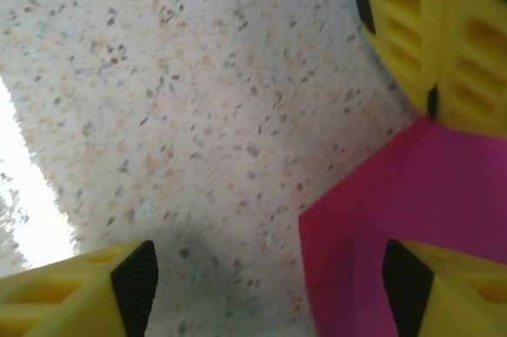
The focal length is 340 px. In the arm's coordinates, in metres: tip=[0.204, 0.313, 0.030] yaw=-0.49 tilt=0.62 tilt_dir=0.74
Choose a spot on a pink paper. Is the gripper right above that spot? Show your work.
Pink paper: at (454, 190)
Where the gripper would land: (255, 242)
Error right in the image ~ 0.076 m
Error up in the image ~ 0.015 m
Image right, in the arm's axes = (cos(yaw), sin(yaw)) = (cos(-0.49), sin(-0.49)) = (0.882, -0.471)
Image up, in the arm's axes = (-sin(yaw), cos(yaw)) = (0.471, 0.882)
Move = error right * image right + error up * image up = 0.076 * (0.882, -0.471) + 0.015 * (0.471, 0.882) = (0.074, -0.023) m
Target = tip + move = (0.204, 0.313) + (0.074, -0.023) = (0.278, 0.290) m
Length of the move = sqrt(0.074**2 + (-0.023)**2) = 0.077 m
Lined up (within 0.02 m)? 0.077 >= 0.02, so no
